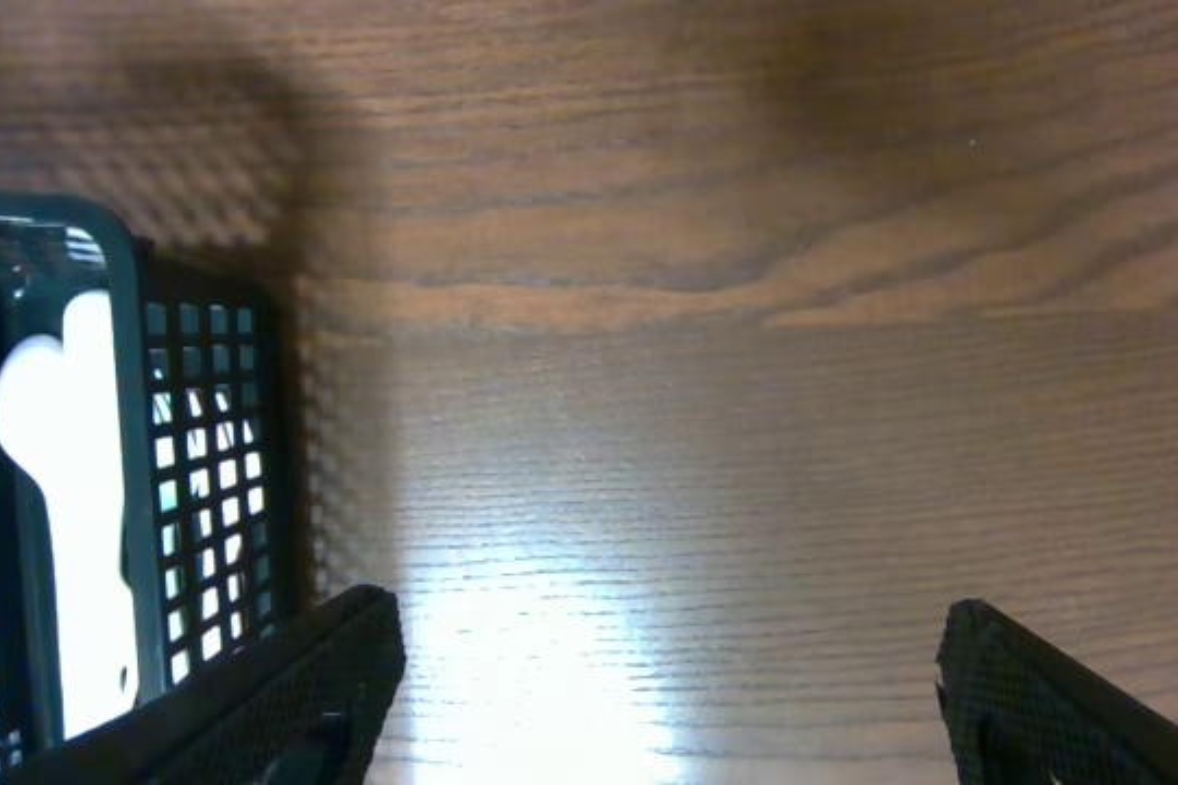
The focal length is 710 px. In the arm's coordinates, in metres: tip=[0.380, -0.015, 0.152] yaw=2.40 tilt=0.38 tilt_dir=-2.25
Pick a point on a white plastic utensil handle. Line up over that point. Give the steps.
White plastic utensil handle: at (53, 389)
Spot straight below the gripper: (677, 466)
Offset right in the picture: about -0.223 m
Offset up in the picture: about 0.026 m
Picture right, in the arm's axes = (cos(yaw), sin(yaw)) = (cos(2.40), sin(2.40)) = (-0.737, 0.675)
Picture up, in the arm's axes = (-sin(yaw), cos(yaw)) = (-0.675, -0.737)
Move = offset right * picture right + offset up * picture up = -0.223 * (-0.737, 0.675) + 0.026 * (-0.675, -0.737) = (0.147, -0.170) m
New position = tip + move = (0.380, -0.015) + (0.147, -0.170) = (0.527, -0.185) m
Length of the move = sqrt(0.147^2 + (-0.170)^2) = 0.225 m
Lined up before the move (within 0.02 m)? 0.225 >= 0.02, so no
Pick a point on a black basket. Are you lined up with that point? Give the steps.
Black basket: at (208, 552)
Spot straight below the gripper: (677, 466)
Offset right in the picture: about -0.140 m
Offset up in the picture: about -0.020 m
Picture right, in the arm's axes = (cos(yaw), sin(yaw)) = (cos(2.40), sin(2.40)) = (-0.737, 0.675)
Picture up, in the arm's axes = (-sin(yaw), cos(yaw)) = (-0.675, -0.737)
Move = offset right * picture right + offset up * picture up = -0.140 * (-0.737, 0.675) + (-0.020) * (-0.675, -0.737) = (0.117, -0.080) m
New position = tip + move = (0.380, -0.015) + (0.117, -0.080) = (0.497, -0.095) m
Length of the move = sqrt(0.117^2 + (-0.080)^2) = 0.142 m
Lined up (within 0.02 m)? 0.142 >= 0.02, so no
